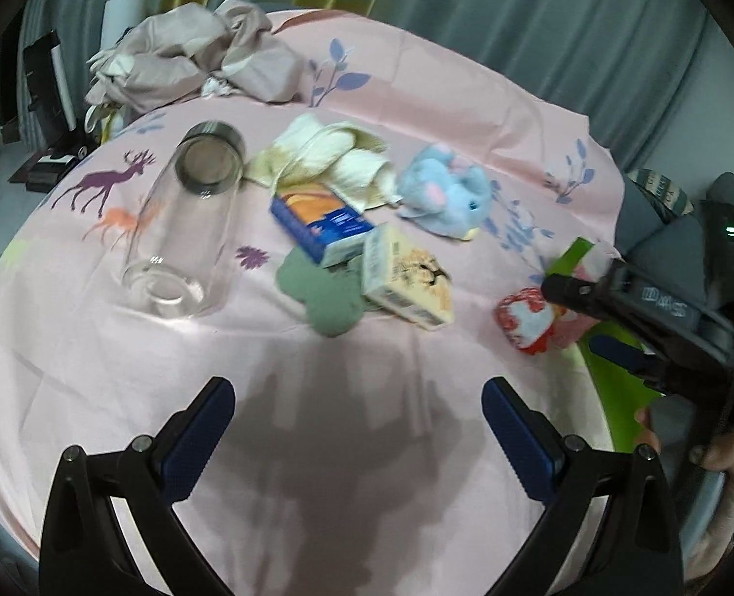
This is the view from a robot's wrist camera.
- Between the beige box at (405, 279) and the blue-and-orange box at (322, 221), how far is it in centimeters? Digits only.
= 6.7
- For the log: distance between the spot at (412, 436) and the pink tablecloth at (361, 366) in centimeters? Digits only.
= 5.3
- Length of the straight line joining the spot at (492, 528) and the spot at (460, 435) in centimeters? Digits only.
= 6.9
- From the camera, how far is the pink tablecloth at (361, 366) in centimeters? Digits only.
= 17.9
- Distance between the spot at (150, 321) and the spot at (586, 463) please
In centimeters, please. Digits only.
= 21.3
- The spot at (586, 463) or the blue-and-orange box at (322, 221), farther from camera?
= blue-and-orange box at (322, 221)
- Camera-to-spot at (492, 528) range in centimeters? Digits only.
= 13.0
